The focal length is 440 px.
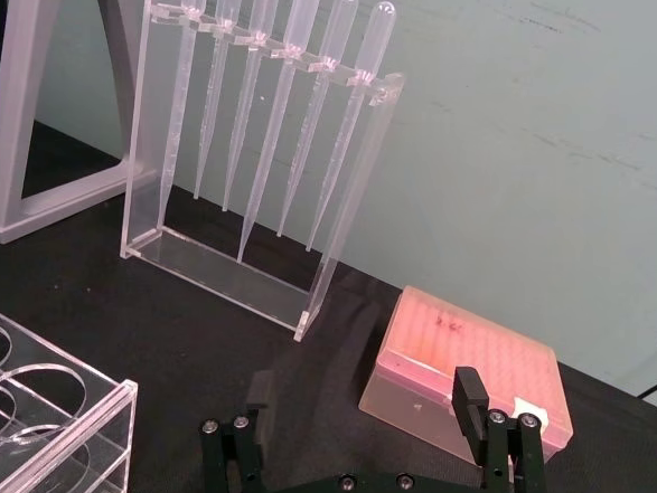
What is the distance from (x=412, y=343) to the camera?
286 millimetres

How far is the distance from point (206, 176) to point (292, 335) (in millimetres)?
575

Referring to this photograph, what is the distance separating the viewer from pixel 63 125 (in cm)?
88.0

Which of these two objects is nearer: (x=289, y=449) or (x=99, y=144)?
(x=289, y=449)

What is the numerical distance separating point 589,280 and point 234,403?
62.3 cm

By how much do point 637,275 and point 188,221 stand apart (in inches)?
25.48

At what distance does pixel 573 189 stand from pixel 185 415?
0.607 metres

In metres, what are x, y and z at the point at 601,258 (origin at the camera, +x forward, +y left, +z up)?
(0.662, -0.415, -0.019)

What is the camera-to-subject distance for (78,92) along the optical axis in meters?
0.836

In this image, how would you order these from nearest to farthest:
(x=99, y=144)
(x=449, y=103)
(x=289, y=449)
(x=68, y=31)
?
1. (x=289, y=449)
2. (x=449, y=103)
3. (x=68, y=31)
4. (x=99, y=144)

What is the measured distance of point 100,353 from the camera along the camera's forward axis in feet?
0.894

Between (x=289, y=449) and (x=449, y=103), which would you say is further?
(x=449, y=103)

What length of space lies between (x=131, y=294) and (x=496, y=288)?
23.62 inches

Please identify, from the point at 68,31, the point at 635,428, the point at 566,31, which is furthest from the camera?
the point at 68,31

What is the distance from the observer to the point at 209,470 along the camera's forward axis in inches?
5.03

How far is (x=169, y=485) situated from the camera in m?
0.226

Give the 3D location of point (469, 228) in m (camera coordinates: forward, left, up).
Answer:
(0.709, -0.228, 0.029)

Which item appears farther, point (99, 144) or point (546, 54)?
point (99, 144)

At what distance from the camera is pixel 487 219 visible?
0.693 m

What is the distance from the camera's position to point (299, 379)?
0.988 ft

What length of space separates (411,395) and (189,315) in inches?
6.43

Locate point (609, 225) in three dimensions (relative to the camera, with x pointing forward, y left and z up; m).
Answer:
(0.637, -0.412, 0.031)

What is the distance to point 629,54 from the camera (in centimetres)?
53.7
